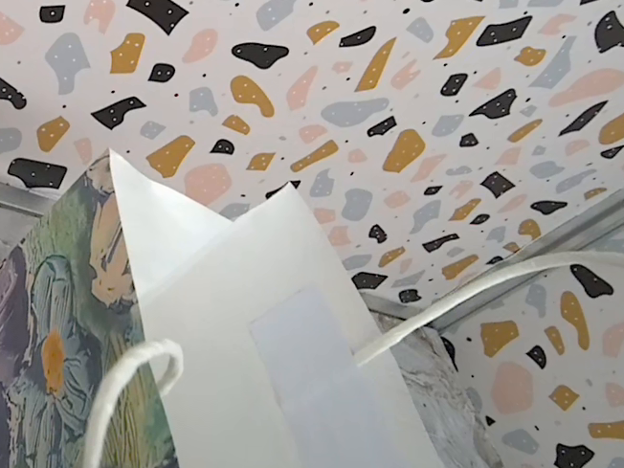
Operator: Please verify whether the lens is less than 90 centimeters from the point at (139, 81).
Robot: Yes
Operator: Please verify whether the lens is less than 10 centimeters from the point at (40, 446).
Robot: No
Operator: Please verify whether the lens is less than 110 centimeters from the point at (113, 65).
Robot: Yes
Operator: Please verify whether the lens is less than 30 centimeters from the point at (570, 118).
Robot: No
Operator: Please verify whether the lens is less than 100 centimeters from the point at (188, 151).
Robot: Yes
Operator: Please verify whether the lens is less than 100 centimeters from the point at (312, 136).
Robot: Yes
